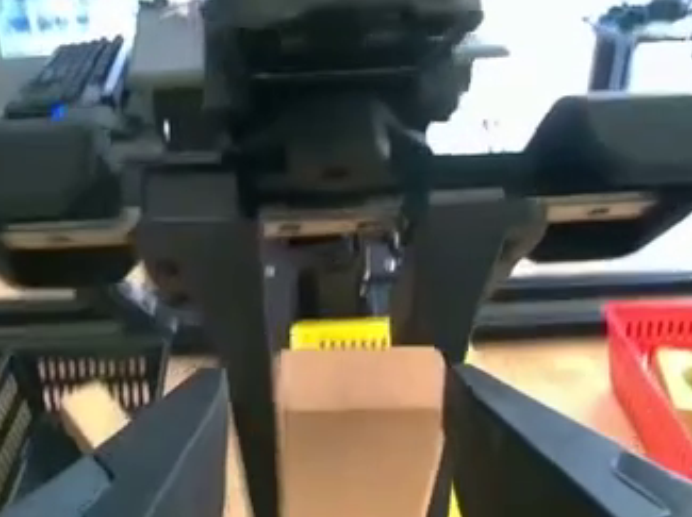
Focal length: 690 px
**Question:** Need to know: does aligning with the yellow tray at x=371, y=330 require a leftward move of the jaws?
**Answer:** nope

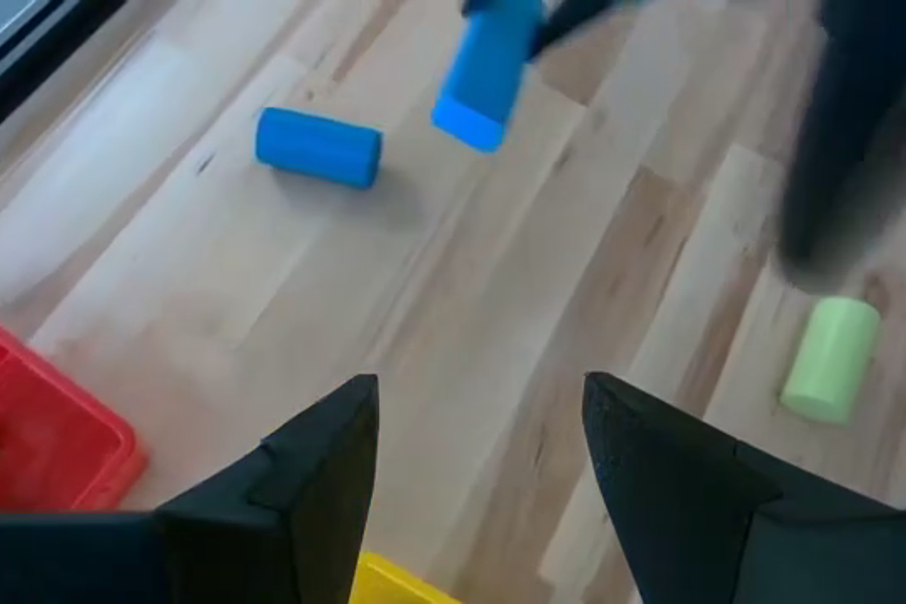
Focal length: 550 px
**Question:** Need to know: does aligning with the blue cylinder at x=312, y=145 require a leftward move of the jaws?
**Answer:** yep

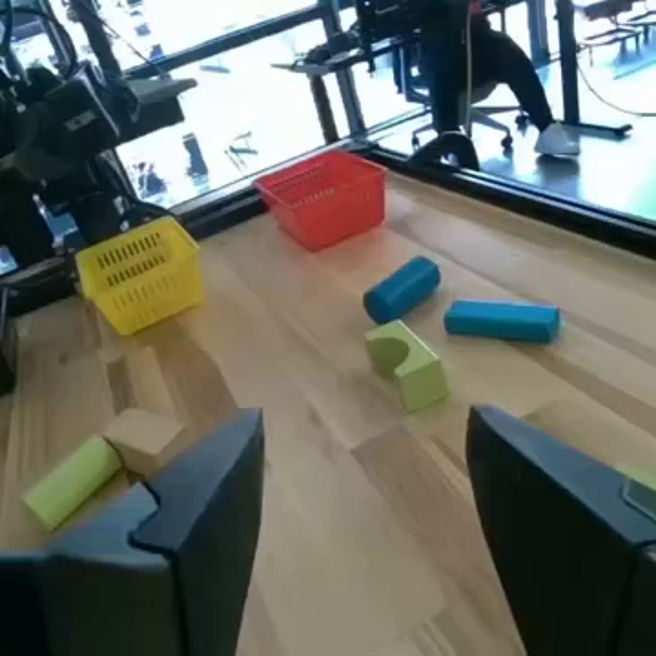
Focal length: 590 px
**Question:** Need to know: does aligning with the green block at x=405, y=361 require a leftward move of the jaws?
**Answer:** nope

